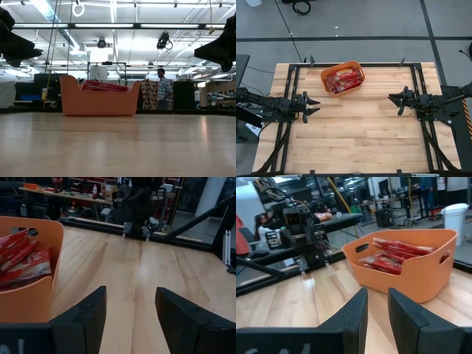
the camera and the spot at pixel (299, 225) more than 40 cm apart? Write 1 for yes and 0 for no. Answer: 1
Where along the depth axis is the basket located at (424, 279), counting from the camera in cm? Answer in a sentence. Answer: The basket located at (424, 279) appears at a camera distance of 30.1 cm.
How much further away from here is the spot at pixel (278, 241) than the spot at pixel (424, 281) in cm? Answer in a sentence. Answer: The difference in camera distance, the spot at pixel (278, 241) minus the spot at pixel (424, 281), is 22.4 cm.
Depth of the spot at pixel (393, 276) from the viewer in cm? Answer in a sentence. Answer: From the viewpoint of this photo, the spot at pixel (393, 276) is 33.1 cm away.
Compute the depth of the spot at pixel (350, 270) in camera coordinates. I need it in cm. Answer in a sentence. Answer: Looking through the camera, the spot at pixel (350, 270) is about 61.3 cm away.
